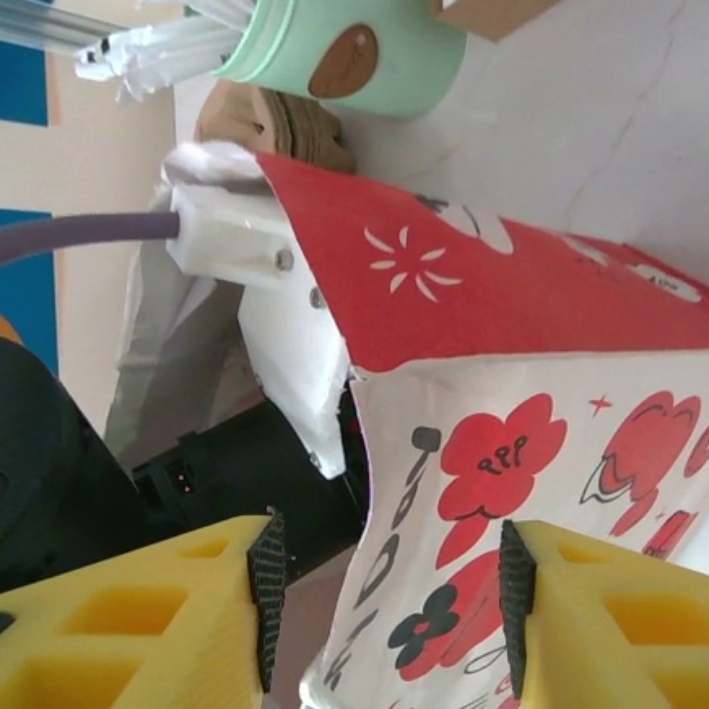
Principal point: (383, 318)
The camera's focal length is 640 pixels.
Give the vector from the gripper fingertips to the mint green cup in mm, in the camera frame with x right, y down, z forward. (-24, -203, 284)
